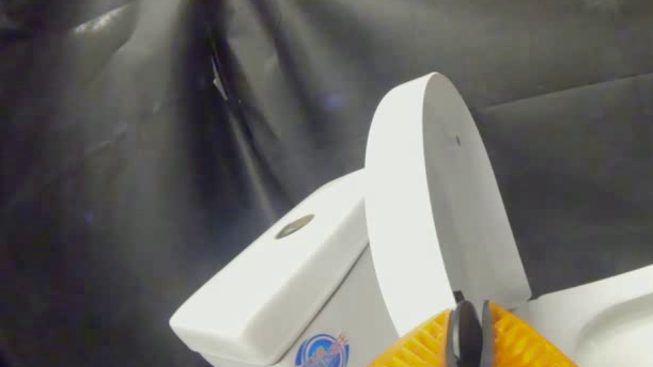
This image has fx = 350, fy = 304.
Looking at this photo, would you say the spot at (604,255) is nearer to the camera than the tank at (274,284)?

Nope.

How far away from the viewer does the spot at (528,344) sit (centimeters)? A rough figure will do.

Around 9 cm.

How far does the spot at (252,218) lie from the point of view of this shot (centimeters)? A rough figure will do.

Around 64 cm.

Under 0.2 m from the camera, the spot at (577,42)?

Nope.

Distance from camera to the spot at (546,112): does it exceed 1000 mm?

Nope.

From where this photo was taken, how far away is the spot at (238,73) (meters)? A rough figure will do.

Around 0.68 m.

